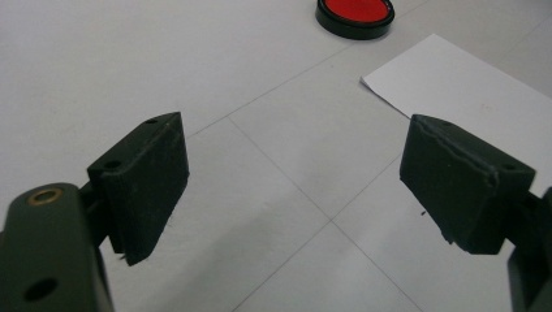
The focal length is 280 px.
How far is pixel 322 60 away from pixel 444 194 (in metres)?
0.164

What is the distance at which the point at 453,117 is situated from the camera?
7.70 inches

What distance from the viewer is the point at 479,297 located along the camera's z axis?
13.1cm

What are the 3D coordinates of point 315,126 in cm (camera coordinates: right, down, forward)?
(2.5, -1.9, 18.2)

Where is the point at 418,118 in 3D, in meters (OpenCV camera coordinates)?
(0.047, -0.012, 0.093)

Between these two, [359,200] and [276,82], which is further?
[276,82]

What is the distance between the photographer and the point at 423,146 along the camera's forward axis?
0.089 meters

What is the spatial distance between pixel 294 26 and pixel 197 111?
123mm

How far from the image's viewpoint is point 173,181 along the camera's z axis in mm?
90

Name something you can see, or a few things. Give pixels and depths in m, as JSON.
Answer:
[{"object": "paper", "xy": [469, 91], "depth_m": 0.212}]

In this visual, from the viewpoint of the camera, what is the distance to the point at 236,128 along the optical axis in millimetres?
176

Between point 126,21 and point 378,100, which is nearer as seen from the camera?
point 378,100

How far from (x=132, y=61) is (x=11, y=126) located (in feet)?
0.269

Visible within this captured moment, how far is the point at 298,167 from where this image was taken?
0.164m

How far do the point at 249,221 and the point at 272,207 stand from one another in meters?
0.014

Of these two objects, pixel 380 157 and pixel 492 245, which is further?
pixel 380 157

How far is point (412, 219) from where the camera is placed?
0.495ft

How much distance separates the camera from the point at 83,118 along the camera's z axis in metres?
0.171
